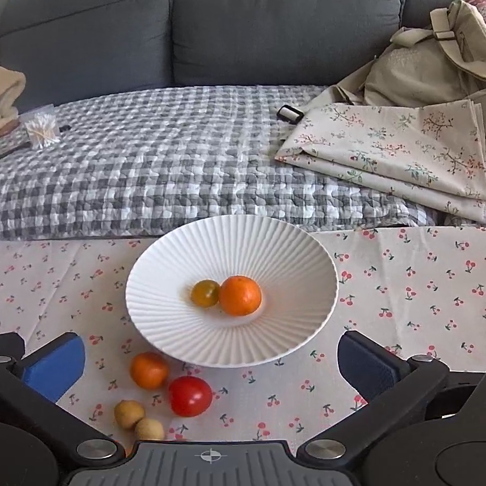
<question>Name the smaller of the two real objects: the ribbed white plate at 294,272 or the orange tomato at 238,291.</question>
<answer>The orange tomato</answer>
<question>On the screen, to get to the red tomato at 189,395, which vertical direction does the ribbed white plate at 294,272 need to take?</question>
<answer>Down</answer>
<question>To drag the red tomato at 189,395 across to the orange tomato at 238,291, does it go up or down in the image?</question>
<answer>Up</answer>
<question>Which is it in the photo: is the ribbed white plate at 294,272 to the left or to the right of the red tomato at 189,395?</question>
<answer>Right</answer>
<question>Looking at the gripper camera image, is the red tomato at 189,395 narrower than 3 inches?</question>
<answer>Yes</answer>
